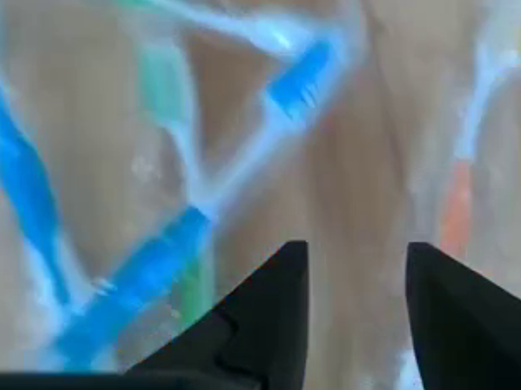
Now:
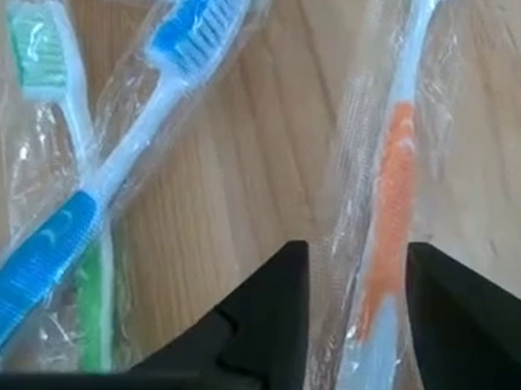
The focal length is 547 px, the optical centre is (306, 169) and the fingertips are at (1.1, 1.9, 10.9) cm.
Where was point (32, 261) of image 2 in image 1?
[149, 262]
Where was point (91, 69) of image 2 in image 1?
[206, 106]
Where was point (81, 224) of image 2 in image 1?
[191, 234]
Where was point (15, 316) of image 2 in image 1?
[131, 307]
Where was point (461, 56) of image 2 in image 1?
[512, 128]
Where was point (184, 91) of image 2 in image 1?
[288, 135]
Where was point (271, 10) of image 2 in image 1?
[358, 73]
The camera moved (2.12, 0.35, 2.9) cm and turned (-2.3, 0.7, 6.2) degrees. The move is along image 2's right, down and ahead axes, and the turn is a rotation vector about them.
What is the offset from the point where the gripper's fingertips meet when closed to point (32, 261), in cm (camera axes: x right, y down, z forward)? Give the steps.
In image 1: (149, 262)
Lens distortion: small
With the camera's turn undone = (149, 262) rotated by (2.3, -0.7, -6.2) degrees = (153, 257)
Shift in x = 153 − 32 = 121 px
Pixels from centre = 153 − 306 = -153 px
Depth = (focal length × move right − pixels from centre × move ahead) ÷ shift = (547 × 2.12 − (-153) × 2.9) ÷ 121 = (1159.64 − (-443.7)) ÷ 121 = 1603.34 ÷ 121 = 13.3 cm
Right of the camera = (x − centre x) × depth ÷ focal length = (32 − 306) × 13.3 ÷ 547 = -6.7 cm
Down from the camera = (y − centre y) × depth ÷ focal length = (261 − 169) × 13.3 ÷ 547 = 2.2 cm
From the fingertips = (right, down, depth) − fingertips = (-6.7, 2.2, 13.3) − (1.1, 1.9, 10.9) = (-7.8, 0.3, 2.4) cm
Would closing now pinch that exact spot? no
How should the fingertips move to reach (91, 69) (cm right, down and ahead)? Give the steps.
In image 1: (206, 106)
Lens distortion: small
With the camera's turn undone = (206, 106) rotated by (2.3, -0.7, -6.2) degrees = (191, 95)
Shift in x = 191 − 91 = 100 px
Pixels from centre = 191 − 306 = -115 px
Depth = (focal length × move right − pixels from centre × move ahead) ÷ shift = (547 × 2.12 − (-115) × 2.9) ÷ 100 = (1159.64 − (-333.5)) ÷ 100 = 1493.14 ÷ 100 = 14.9 cm
Right of the camera = (x − centre x) × depth ÷ focal length = (91 − 306) × 14.9 ÷ 547 = -5.9 cm
Down from the camera = (y − centre y) × depth ÷ focal length = (69 − 169) × 14.9 ÷ 547 = -2.7 cm
From the fingertips = (right, down, depth) − fingertips = (-5.9, -2.7, 14.9) − (1.1, 1.9, 10.9) = (-7.0, -4.6, 4.0) cm
Would closing now pinch that exact spot? no
